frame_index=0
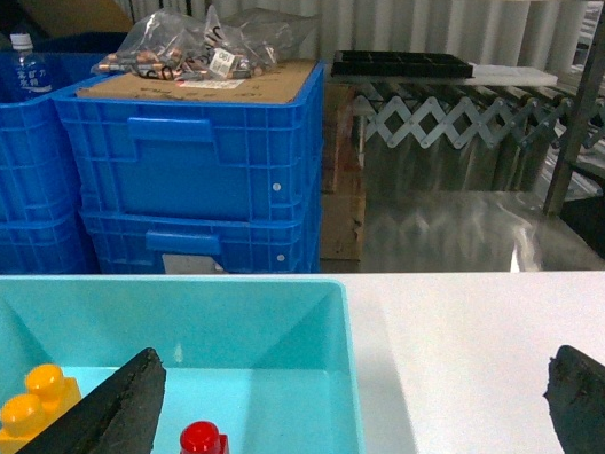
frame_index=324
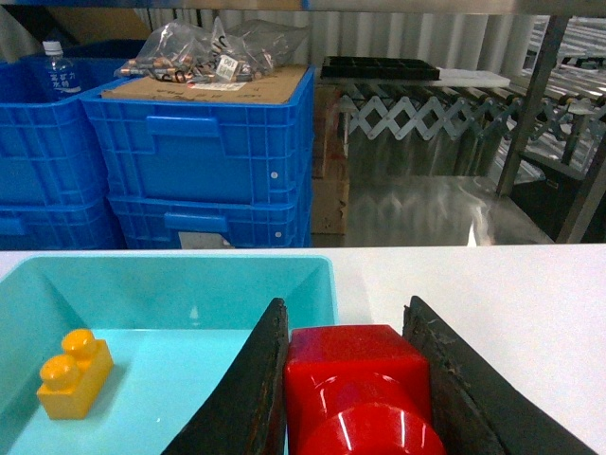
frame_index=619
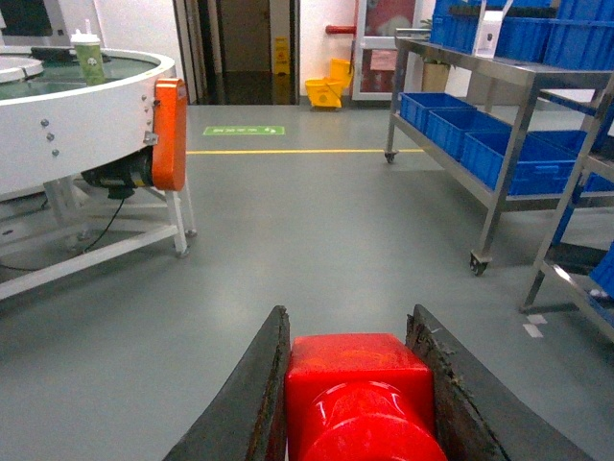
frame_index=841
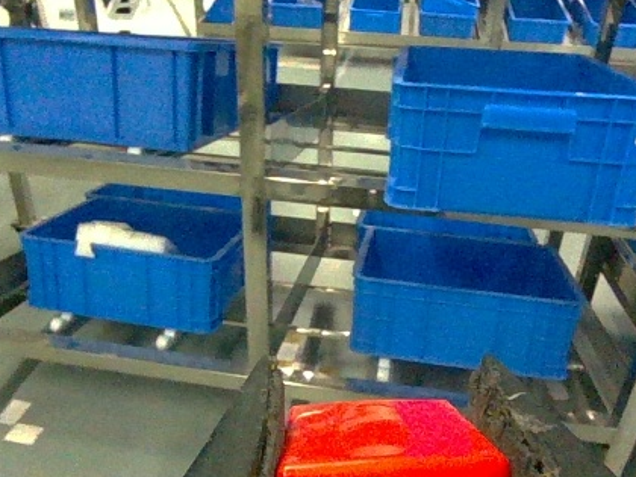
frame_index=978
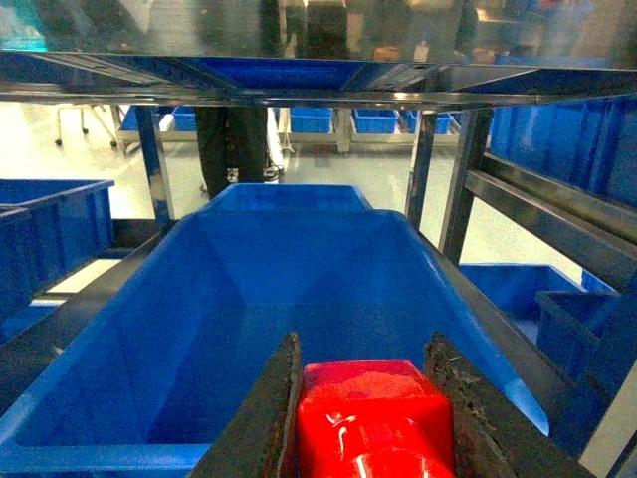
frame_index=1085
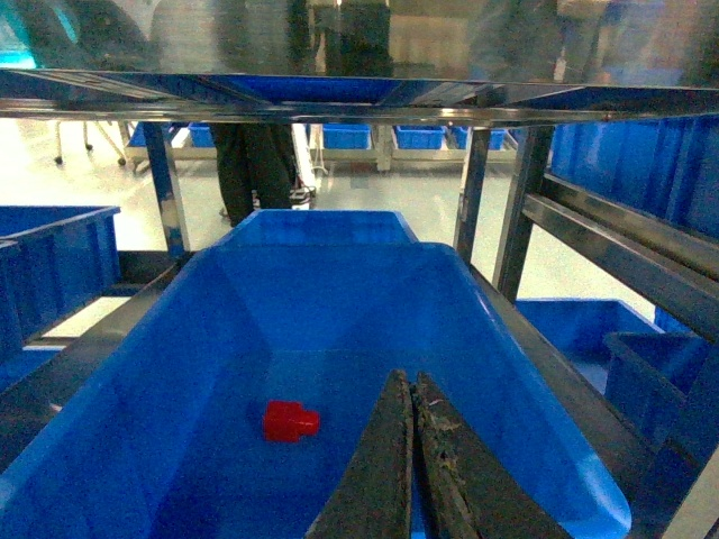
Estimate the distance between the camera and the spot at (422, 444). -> The distance between the lens and the spot at (422, 444) is 8.1 centimeters.
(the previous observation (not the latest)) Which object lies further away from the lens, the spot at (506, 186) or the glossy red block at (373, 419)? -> For the spot at (506, 186) versus the glossy red block at (373, 419), the deeper object is the spot at (506, 186).
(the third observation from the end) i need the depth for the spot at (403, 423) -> The camera's distance to the spot at (403, 423) comes out to 8.5 centimeters.
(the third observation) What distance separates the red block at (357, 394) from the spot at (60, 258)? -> The estimated distance from the spot at (60, 258) to the red block at (357, 394) is 214.2 centimeters.
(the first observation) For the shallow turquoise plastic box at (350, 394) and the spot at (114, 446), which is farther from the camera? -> Of the shallow turquoise plastic box at (350, 394) and the spot at (114, 446), the camera is farther from the shallow turquoise plastic box at (350, 394).
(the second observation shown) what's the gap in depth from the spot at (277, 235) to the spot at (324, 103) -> Relative to the spot at (277, 235), the spot at (324, 103) is further back by 32.4 centimeters.
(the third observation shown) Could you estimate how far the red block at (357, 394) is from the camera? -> The scene depth at the red block at (357, 394) is 7.7 centimeters.
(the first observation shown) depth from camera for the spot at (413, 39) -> Along the camera's viewing axis, the spot at (413, 39) is 193.5 centimeters out.
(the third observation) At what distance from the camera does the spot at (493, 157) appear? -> The spot at (493, 157) sits 169.0 centimeters from the camera.
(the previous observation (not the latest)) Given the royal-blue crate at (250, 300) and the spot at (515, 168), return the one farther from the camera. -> Seen from the camera, of the royal-blue crate at (250, 300) and the spot at (515, 168) the further one is the spot at (515, 168).
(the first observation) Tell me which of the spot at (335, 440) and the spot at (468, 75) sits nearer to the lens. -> Comparing the spot at (335, 440) and the spot at (468, 75), the smaller distance from the camera belongs to the spot at (335, 440).
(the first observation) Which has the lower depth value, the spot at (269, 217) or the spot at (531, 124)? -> Of the spot at (269, 217) and the spot at (531, 124), the one in front from the camera's view is the spot at (269, 217).
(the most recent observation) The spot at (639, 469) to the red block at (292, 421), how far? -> The Euclidean distance from the spot at (639, 469) to the red block at (292, 421) measures 34.5 centimeters.
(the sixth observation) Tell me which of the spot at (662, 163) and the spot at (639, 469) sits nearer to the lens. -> Between the spot at (662, 163) and the spot at (639, 469), the one closer to the camera is the spot at (639, 469).
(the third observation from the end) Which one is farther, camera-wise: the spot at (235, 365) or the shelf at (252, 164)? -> Comparing how far the spot at (235, 365) and the shelf at (252, 164) are from the camera, the farther is the spot at (235, 365).
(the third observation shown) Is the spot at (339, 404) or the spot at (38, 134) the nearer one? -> Comparing how far the spot at (339, 404) and the spot at (38, 134) are from the camera, the nearer is the spot at (339, 404).
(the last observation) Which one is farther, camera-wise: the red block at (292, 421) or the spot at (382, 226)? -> Checking the red block at (292, 421) against the spot at (382, 226), the farther from the camera turns out to be the spot at (382, 226).
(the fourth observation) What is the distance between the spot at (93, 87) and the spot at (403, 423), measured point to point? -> Straight-line distance, the spot at (93, 87) to the spot at (403, 423): 98.8 centimeters.
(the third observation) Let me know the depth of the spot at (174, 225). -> The estimated depth of the spot at (174, 225) from the camera is 182.2 centimeters.
